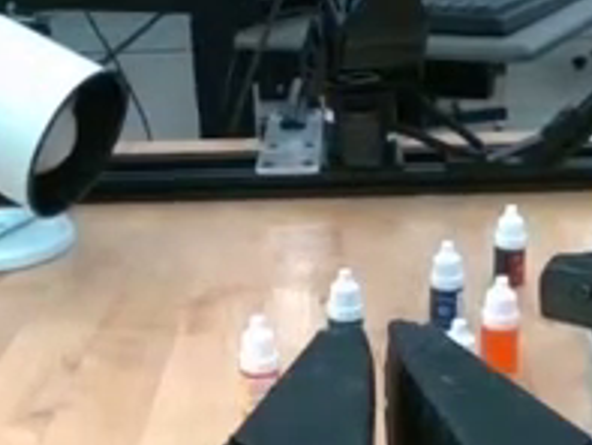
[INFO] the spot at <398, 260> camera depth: 633 millimeters
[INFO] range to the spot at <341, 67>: 719 millimeters
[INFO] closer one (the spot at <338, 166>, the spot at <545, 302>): the spot at <545, 302>
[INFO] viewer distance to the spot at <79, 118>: 640 millimeters
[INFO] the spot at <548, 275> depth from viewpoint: 308 millimeters
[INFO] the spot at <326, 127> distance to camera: 782 millimeters
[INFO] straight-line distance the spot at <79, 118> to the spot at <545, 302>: 408 millimeters
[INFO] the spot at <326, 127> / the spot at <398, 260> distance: 184 millimeters
